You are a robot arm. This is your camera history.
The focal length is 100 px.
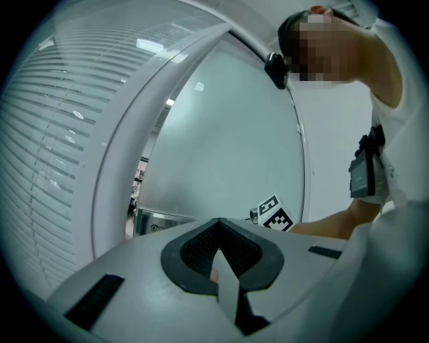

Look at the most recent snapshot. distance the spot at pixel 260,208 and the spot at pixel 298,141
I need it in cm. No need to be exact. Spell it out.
Seventy centimetres.
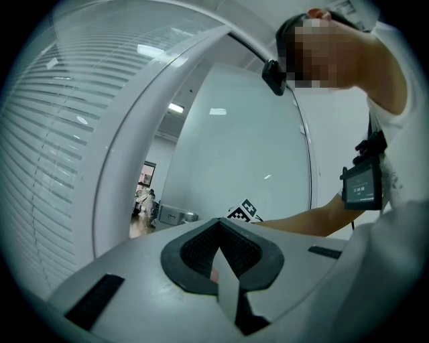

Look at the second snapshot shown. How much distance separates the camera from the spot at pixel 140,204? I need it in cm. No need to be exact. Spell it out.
Two hundred thirteen centimetres.
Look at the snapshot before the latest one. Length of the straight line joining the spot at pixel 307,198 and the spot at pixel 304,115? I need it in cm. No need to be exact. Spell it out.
Seventy-seven centimetres.
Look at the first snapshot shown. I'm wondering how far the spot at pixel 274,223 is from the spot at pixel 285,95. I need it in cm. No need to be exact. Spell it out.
One hundred five centimetres.
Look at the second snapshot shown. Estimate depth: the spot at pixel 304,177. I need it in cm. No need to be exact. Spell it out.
Fifty-nine centimetres.
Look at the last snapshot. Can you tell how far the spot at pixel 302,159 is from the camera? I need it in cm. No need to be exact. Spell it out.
Sixty-three centimetres.
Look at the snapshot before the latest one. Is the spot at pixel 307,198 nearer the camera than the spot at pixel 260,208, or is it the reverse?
The spot at pixel 260,208.
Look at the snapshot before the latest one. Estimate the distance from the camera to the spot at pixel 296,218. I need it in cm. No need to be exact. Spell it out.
Forty-nine centimetres.
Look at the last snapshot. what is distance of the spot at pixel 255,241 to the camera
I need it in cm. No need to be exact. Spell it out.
Six centimetres.
